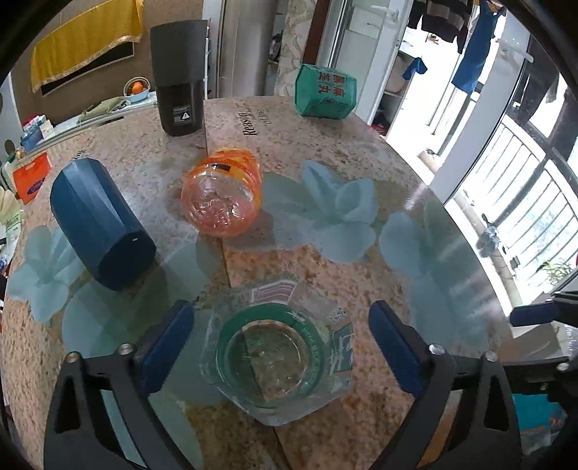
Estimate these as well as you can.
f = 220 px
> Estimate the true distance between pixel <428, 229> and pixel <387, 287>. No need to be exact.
Roughly 12 cm.
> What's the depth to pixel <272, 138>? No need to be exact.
31 cm or so.
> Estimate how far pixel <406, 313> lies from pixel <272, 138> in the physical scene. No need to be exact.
Around 29 cm, point to point.
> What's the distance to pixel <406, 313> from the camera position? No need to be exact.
Around 18 cm.
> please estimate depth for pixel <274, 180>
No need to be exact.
Estimated at 25 cm.
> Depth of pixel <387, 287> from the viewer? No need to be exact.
Around 19 cm.
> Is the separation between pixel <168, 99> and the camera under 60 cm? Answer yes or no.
Yes.
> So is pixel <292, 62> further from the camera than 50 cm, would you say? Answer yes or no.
Yes.
